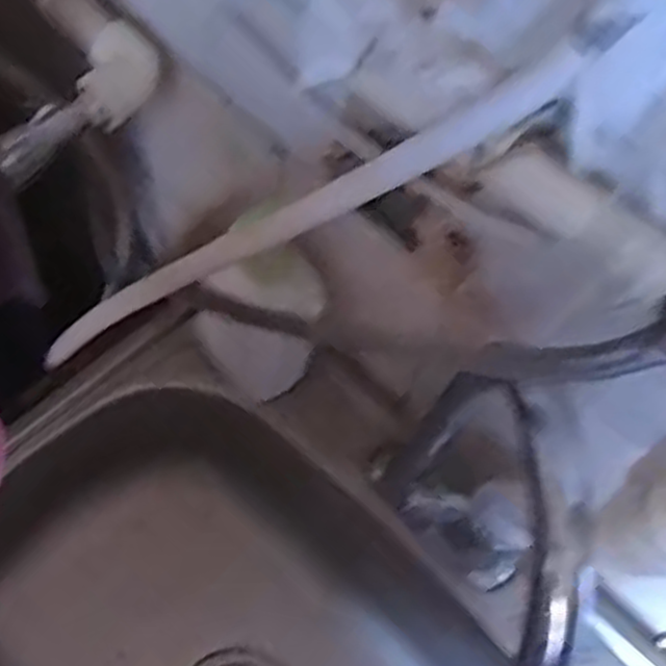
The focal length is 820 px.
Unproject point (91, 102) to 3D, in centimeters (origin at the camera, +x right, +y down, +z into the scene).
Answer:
(-16.1, -15.1, 54.1)

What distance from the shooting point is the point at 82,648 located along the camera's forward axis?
26.26 inches

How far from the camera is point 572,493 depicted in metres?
0.347

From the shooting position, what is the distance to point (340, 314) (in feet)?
1.815

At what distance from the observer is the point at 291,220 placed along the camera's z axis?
44.8 cm

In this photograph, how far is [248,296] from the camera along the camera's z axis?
1.781 feet

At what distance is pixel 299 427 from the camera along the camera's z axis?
2.111 ft

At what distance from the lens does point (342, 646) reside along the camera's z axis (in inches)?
26.47

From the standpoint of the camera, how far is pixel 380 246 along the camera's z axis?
1.794ft

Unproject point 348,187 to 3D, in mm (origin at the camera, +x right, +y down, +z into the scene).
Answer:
(5, -70, 421)

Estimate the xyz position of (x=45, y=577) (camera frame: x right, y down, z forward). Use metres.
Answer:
(-0.248, 0.211, 0.663)

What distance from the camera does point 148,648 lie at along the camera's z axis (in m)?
0.679
